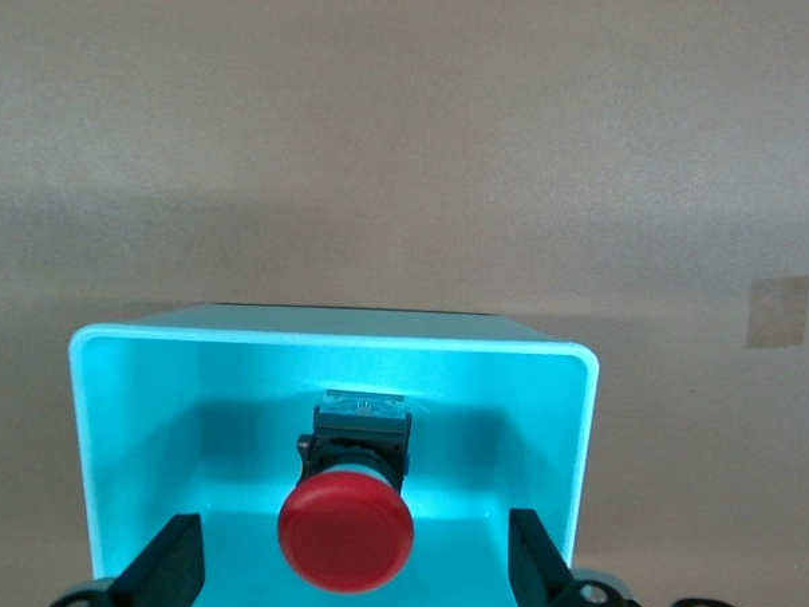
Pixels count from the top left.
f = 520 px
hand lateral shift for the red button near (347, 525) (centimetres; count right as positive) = -0.2
